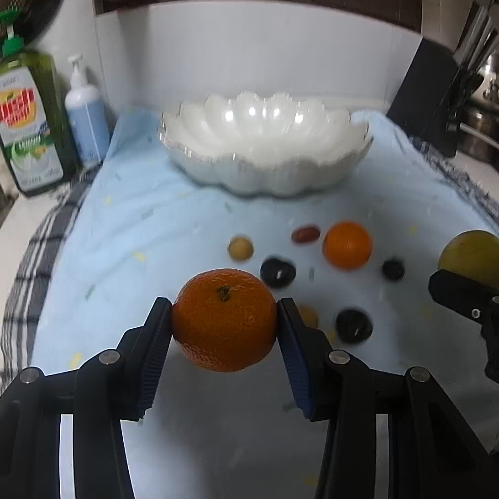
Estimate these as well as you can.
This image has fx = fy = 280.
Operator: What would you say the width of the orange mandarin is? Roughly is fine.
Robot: 4 cm
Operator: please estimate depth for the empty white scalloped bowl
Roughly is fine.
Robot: 27 cm
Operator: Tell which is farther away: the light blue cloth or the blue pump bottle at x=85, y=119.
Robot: the blue pump bottle
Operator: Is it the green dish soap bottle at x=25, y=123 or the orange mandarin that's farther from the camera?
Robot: the green dish soap bottle
